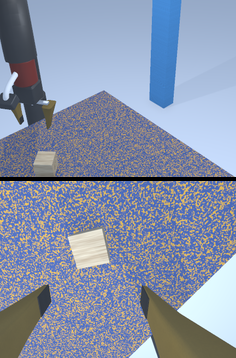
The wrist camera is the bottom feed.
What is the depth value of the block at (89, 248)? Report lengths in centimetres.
21.9 centimetres.
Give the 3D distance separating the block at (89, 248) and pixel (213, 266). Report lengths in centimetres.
23.7 centimetres.
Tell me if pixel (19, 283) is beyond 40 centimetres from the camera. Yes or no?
No.
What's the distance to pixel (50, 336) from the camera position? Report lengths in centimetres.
34.1 centimetres.
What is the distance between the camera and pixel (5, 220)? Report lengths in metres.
0.245 metres.
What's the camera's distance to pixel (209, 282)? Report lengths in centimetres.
121.7 centimetres.
